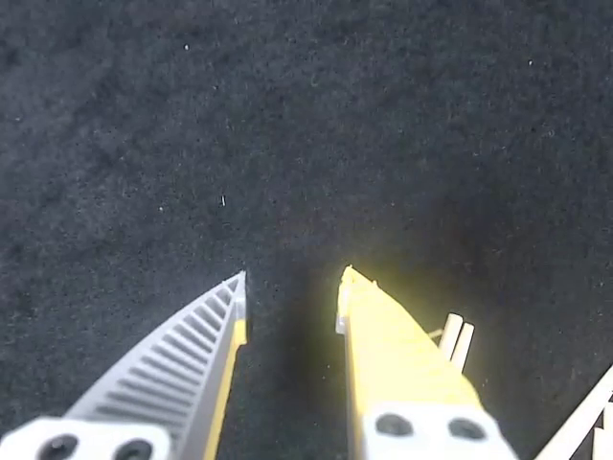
Does the surface at (62, 309) or the surface at (547, 310) sit farther from the camera? surface at (547, 310)
Tell me the distance from the camera to the surface at (339, 115). Report lengths in meters. Just the number. 0.16
How far into the scene is the surface at (462, 311), counting from the camera? Report lengths in meters. Just the number. 0.18
the depth at the surface at (230, 444)? Report lengths in meters. Just the number. 0.17
Distance between the surface at (81, 247) and the surface at (230, 444) please
Report lengths in meters. Just the number. 0.09
distance camera the surface at (470, 68)
Report lengths in meters. Just the number. 0.16
So how far is the surface at (62, 309) from the surface at (470, 68)? Report lengths in meters. Just the number. 0.17
The surface at (81, 247) — depth? Report lengths in meters. Just the number. 0.15
